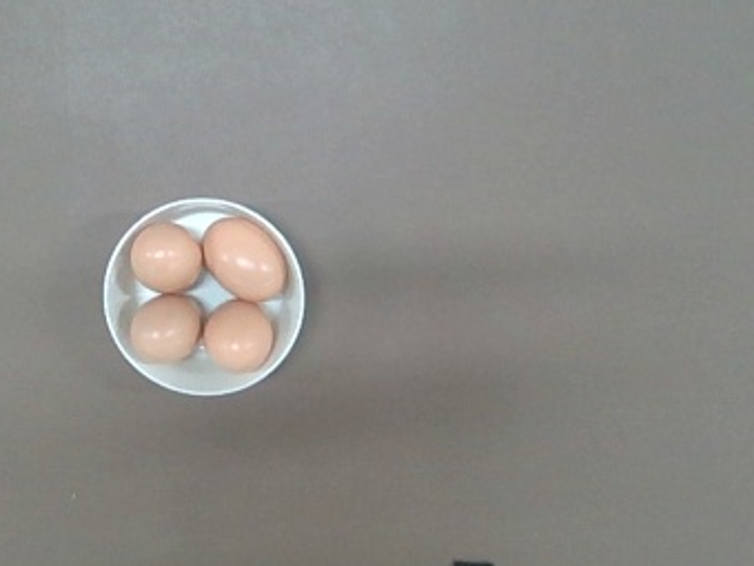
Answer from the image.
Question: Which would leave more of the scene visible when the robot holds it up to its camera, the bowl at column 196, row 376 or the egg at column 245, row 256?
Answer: the egg

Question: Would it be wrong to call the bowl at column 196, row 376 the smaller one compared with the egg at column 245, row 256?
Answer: yes

